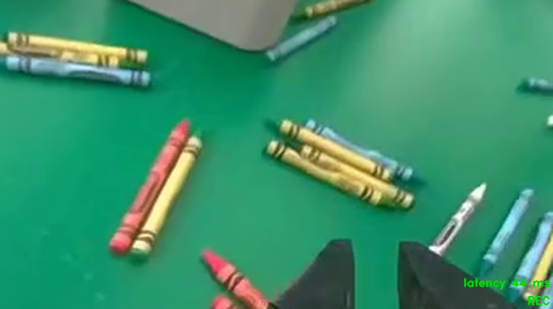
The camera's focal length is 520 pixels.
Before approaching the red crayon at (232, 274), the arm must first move 0.061 m left and 0.086 m down.
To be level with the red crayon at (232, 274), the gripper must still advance 0.139 m.
